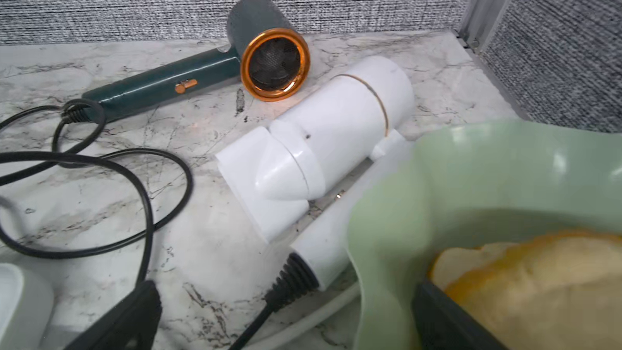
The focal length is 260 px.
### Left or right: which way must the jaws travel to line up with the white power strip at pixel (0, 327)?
left

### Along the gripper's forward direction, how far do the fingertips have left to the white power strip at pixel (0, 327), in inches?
0.8 in ahead.

